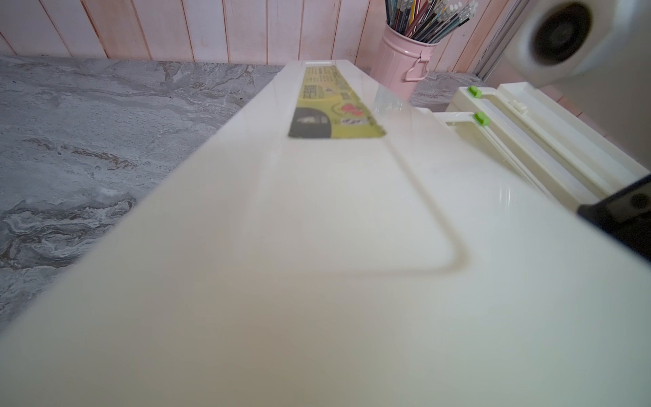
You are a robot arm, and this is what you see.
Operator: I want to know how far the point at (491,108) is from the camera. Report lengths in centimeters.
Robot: It's roughly 34.1 cm from the lens.
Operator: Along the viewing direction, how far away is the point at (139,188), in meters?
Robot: The point at (139,188) sits about 0.249 m away.
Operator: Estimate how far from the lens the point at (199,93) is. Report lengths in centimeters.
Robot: Around 35.6 cm.
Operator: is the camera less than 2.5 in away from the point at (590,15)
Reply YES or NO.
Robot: NO.
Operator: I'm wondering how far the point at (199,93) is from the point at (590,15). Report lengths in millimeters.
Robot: It's about 408 mm.
